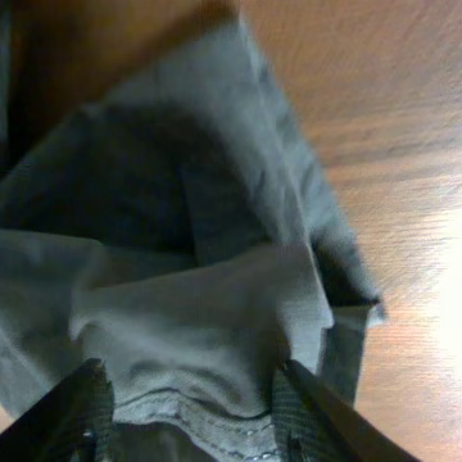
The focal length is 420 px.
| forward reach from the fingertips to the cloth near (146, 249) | 10 centimeters |
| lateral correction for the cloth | 2 centimeters left |
